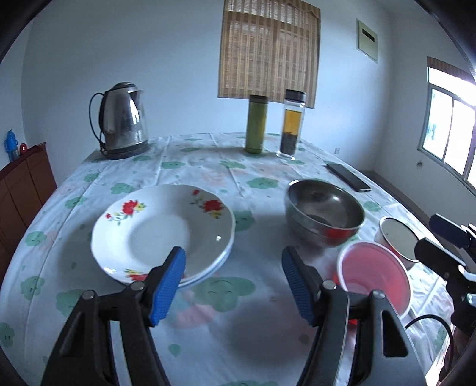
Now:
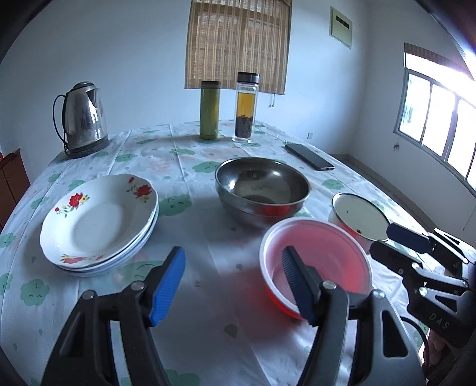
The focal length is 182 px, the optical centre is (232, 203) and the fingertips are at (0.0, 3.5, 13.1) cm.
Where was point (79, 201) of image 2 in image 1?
[134, 208]
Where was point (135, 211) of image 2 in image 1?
[206, 226]
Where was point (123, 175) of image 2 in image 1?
[180, 185]
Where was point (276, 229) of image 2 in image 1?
[345, 251]
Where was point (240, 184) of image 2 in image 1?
[305, 205]
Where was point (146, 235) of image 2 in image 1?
[227, 253]
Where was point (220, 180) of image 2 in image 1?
[291, 201]
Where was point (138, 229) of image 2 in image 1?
[221, 248]
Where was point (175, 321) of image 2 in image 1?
[254, 335]
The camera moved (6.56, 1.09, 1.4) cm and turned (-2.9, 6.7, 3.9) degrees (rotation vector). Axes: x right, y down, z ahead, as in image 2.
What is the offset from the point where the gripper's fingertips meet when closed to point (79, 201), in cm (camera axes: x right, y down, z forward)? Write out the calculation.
Match in image 1: (134, 208)
Lens distortion: too large to triangulate
Estimated depth ≈ 20.7 cm
Right of the camera ≈ -23.6 cm
Down from the camera ≈ -0.3 cm
From the fingertips = (right, down, depth) - fingertips = (-23.6, -0.3, 20.7) - (0.0, 3.5, 13.1) = (-23.6, -3.8, 7.6) cm
Between the fingers? no
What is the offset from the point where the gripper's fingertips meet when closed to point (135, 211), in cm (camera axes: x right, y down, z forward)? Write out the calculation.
Match in image 1: (206, 226)
Lens distortion: too large to triangulate
Estimated depth ≈ 21.3 cm
Right of the camera ≈ -12.6 cm
Down from the camera ≈ 1.1 cm
From the fingertips = (right, down, depth) - fingertips = (-12.6, 1.1, 21.3) - (0.0, 3.5, 13.1) = (-12.6, -2.4, 8.2) cm
Between the fingers? no
